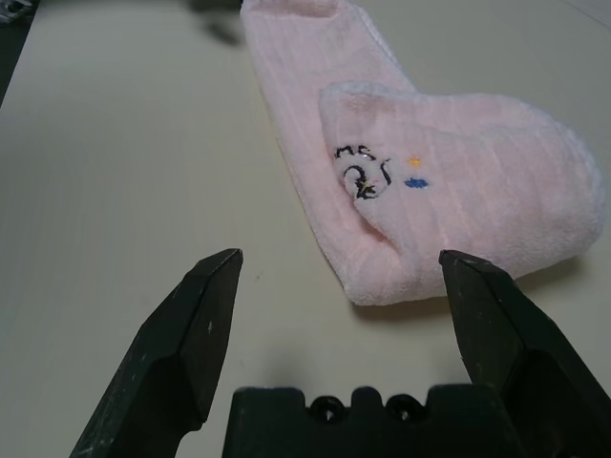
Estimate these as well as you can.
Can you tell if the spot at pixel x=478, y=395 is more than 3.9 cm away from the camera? yes
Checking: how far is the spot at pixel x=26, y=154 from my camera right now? 21.7 cm
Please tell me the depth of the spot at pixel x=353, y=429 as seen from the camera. 6.1 cm
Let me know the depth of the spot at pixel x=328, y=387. 15.5 cm
